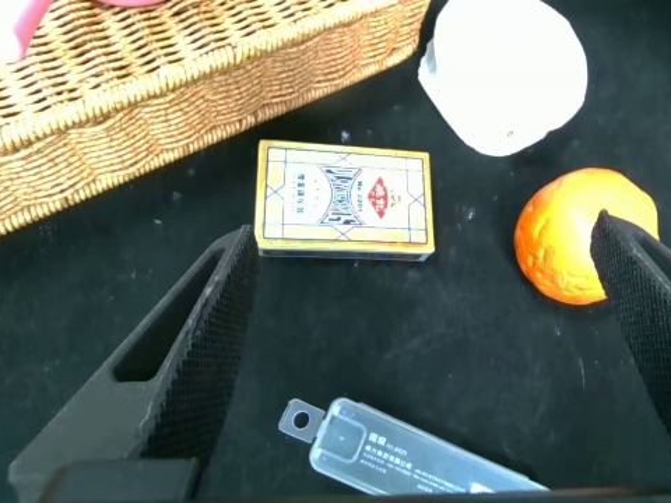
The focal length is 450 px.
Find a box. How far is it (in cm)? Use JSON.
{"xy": [343, 208], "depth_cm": 24.3}
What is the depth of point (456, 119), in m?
0.28
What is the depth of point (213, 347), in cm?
9.1
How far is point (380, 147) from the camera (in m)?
0.28
